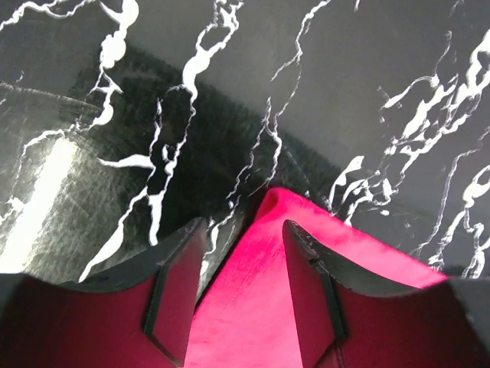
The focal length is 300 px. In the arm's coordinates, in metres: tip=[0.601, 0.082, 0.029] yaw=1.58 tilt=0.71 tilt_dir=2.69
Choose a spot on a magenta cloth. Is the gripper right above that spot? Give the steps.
Magenta cloth: at (243, 327)
Spot straight below the gripper: (235, 218)
Error right in the picture ≈ 0.006 m
Error up in the picture ≈ -0.072 m
Picture right, in the arm's axes = (cos(yaw), sin(yaw)) = (cos(1.58), sin(1.58)) = (-0.009, 1.000)
Picture up, in the arm's axes = (-sin(yaw), cos(yaw)) = (-1.000, -0.009)
Move = error right × picture right + error up × picture up = 0.006 × (-0.009, 1.000) + (-0.072) × (-1.000, -0.009) = (0.072, 0.007) m
Goal = tip + move = (0.601, 0.082) + (0.072, 0.007) = (0.673, 0.089) m
Length of the move = √(0.072² + 0.007²) = 0.072 m
Lined up (within 0.02 m)? 0.072 ≥ 0.02, so no
